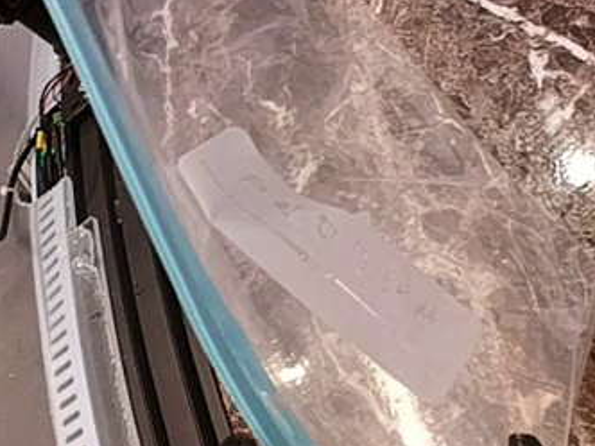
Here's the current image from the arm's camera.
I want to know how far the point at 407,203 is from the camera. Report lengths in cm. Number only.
26.1

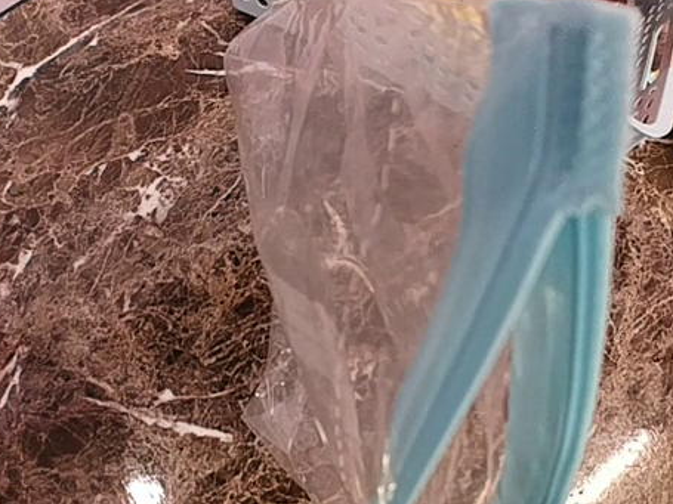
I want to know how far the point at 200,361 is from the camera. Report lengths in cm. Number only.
25.6

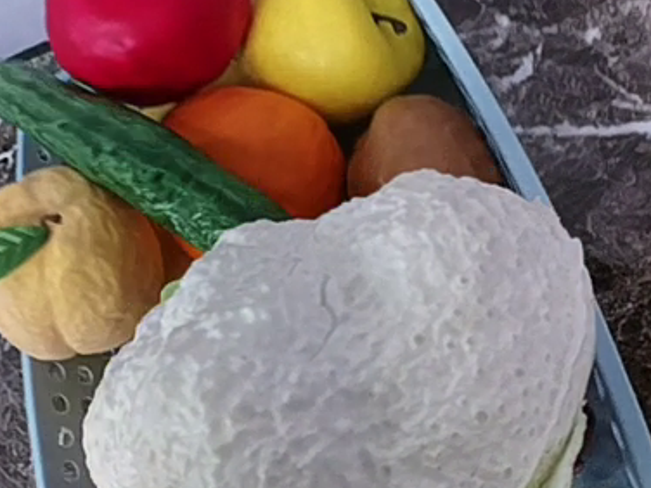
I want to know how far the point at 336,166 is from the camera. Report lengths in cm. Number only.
21.8

